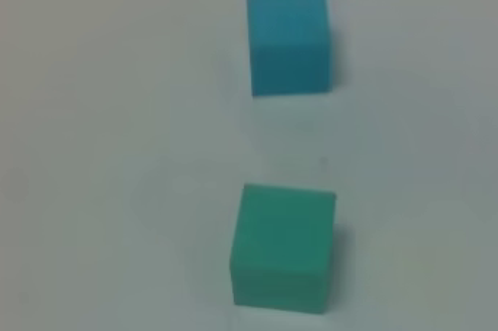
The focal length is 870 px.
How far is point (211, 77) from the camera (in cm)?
46.0
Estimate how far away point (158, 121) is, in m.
0.444
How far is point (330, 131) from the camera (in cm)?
43.6
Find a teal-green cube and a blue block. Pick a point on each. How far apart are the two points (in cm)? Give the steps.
Teal-green cube: pixel (283, 237), depth ≈ 35.4 cm
Blue block: pixel (286, 16), depth ≈ 42.3 cm
Gap across the image ≈ 10.6 cm
Depth gap = 42.3 - 35.4 = 6.9 cm
Distance = sqrt(gap across the image^2 + depth gap^2) = sqrt(10.6^2 + 6.9^2) = 12.6 cm
